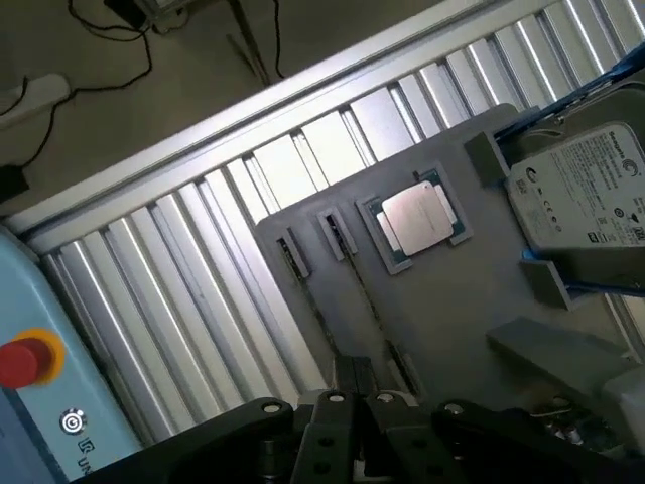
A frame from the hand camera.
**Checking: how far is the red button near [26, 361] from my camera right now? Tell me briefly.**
Maybe 9.4 inches.

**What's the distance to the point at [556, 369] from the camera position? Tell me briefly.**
7.8 inches from the camera.

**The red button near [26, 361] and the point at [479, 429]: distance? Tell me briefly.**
Straight line: 10.3 inches.

